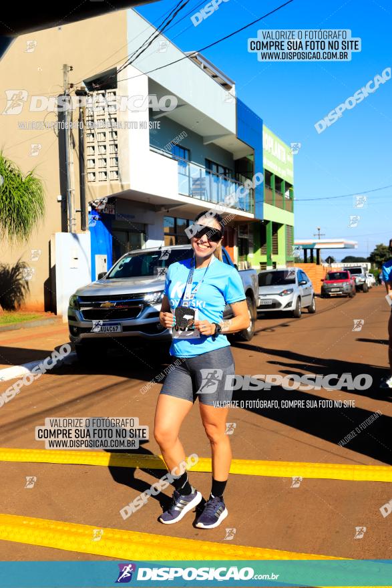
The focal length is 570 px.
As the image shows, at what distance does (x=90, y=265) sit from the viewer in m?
18.2

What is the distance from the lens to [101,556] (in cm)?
331

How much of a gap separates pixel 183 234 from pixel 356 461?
21.5m

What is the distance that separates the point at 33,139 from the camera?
18.9 m

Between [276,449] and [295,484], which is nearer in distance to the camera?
[295,484]

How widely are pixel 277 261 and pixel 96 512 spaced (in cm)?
3654

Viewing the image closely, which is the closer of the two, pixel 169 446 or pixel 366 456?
pixel 169 446

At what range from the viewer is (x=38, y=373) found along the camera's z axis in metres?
9.14

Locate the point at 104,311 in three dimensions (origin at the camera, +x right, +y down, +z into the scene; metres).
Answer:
(-1.37, 0.25, 8.59)

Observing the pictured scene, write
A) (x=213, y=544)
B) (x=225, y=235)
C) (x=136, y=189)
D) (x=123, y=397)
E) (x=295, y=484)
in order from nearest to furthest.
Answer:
1. (x=213, y=544)
2. (x=295, y=484)
3. (x=123, y=397)
4. (x=136, y=189)
5. (x=225, y=235)

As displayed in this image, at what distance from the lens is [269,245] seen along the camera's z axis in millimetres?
36438

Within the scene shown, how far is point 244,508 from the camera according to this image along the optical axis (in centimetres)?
387

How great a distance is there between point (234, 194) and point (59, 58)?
12.0 metres

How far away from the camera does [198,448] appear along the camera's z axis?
5184mm

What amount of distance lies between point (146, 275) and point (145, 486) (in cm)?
558

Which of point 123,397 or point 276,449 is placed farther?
point 123,397

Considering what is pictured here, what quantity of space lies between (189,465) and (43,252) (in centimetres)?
1520

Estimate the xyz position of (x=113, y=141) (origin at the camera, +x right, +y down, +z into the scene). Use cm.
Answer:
(-258, -474, 1791)

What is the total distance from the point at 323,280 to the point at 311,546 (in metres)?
29.7

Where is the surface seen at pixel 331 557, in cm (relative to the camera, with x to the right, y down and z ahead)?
(75, 146, 319)

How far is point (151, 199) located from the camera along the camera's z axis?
2066 cm

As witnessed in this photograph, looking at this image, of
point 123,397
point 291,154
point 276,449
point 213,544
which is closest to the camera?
point 213,544

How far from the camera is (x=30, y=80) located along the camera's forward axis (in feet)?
62.2
